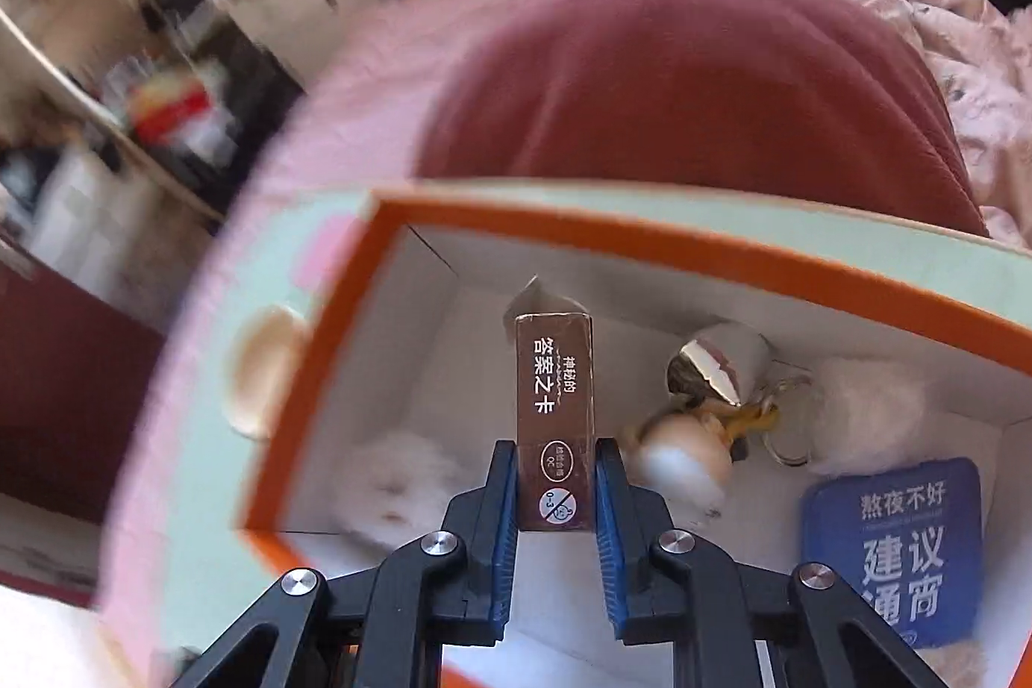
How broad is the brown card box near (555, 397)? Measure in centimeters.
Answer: The brown card box near (555, 397): about 1.9 centimeters.
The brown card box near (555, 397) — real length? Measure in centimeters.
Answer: Roughly 5.6 centimeters at its longest.
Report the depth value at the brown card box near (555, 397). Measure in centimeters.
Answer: Close to 11.7 centimeters.
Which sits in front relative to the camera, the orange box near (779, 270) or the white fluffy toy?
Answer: The orange box is nearer.
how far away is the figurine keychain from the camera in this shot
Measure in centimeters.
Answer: It's 11.8 centimeters away.
